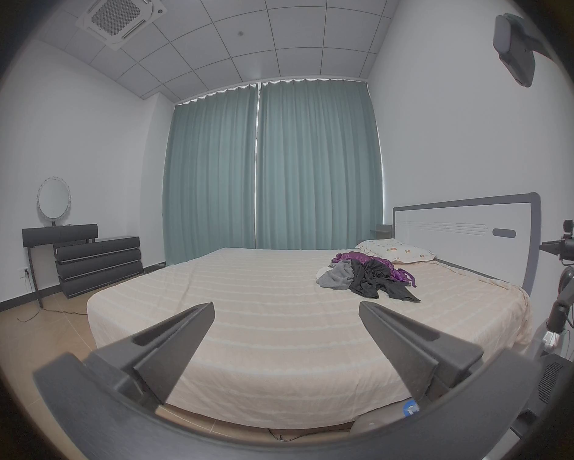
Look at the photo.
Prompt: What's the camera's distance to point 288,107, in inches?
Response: About 74.5 in

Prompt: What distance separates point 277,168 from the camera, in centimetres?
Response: About 196.1 cm

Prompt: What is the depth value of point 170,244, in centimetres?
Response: About 221.2 cm

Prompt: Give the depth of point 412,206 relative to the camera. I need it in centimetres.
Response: About 123.3 cm

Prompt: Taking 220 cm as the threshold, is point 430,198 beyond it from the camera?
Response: No

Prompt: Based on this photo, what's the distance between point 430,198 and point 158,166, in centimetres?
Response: About 349.1 cm

